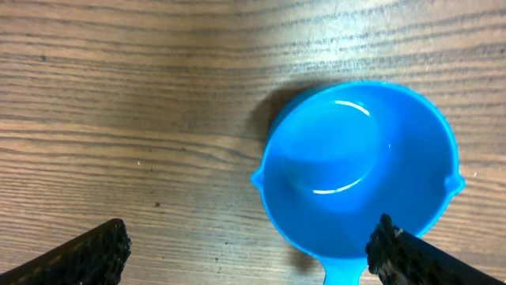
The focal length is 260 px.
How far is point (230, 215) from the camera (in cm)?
17.8
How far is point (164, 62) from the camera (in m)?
0.15
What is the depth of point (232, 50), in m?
0.15
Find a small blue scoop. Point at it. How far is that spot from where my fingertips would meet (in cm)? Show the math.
Where the fingertips would meet: at (251, 234), depth ≈ 9.5 cm
Small blue scoop: at (360, 158), depth ≈ 15.9 cm
Ahead = object depth - fingertip depth = 15.9 - 9.5 = 6.4 cm
Right of the fingertips ≈ 6.7 cm
Down from the fingertips ≈ -2.4 cm
Straight-line distance = sqrt(ahead^2 + right^2 + down^2) = sqrt(6.4^2 + 6.7^2 + (-2.4)^2) = 9.6 cm
